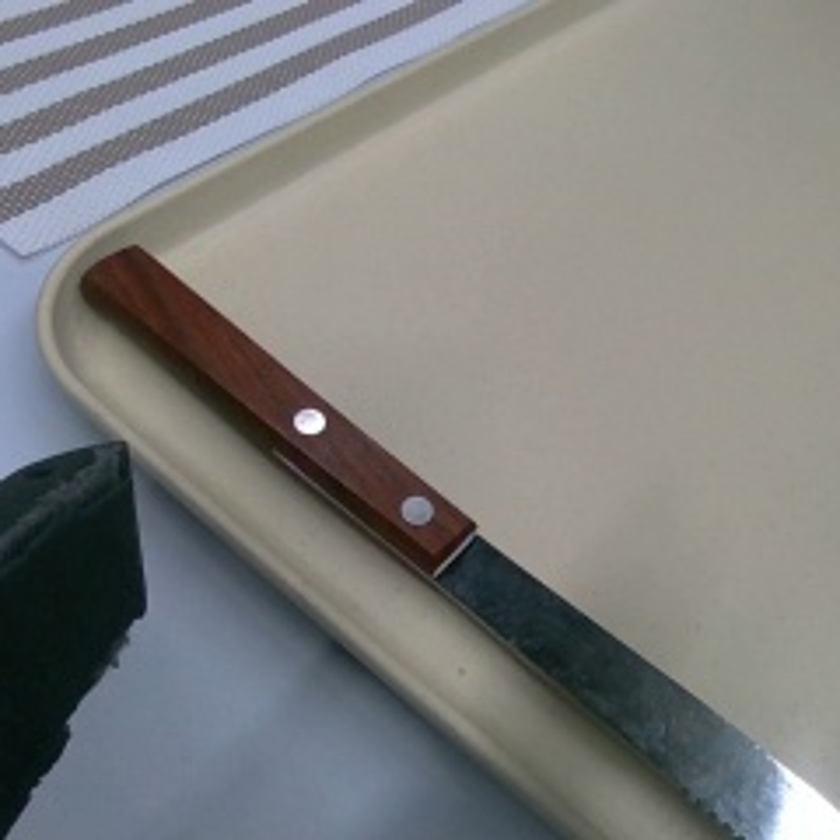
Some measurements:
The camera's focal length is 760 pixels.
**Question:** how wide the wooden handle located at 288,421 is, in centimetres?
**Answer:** 1.4 cm

